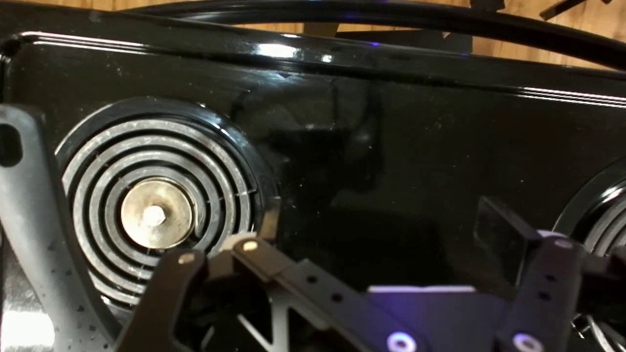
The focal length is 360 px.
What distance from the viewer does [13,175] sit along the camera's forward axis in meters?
0.18

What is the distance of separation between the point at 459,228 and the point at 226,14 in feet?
0.95

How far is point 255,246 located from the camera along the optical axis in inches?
4.48

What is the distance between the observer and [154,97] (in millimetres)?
282

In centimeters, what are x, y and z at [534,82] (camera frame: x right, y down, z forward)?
(18.1, -7.8, 29.6)

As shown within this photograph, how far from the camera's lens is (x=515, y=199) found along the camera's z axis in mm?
308

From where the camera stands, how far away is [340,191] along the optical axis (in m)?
0.30

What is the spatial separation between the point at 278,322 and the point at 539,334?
0.06m

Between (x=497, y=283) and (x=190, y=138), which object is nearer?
(x=190, y=138)

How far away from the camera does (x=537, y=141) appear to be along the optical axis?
30.4 centimetres

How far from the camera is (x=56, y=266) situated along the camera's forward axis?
0.20m

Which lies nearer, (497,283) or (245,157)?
(245,157)

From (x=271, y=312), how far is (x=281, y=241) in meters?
0.20

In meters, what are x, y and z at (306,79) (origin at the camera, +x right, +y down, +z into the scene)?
(-0.007, -0.078, 0.289)

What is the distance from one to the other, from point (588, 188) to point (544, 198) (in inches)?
1.50

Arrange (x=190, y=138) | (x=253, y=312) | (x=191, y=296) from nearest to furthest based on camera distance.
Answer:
(x=191, y=296), (x=253, y=312), (x=190, y=138)

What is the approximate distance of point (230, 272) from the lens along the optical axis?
0.364ft
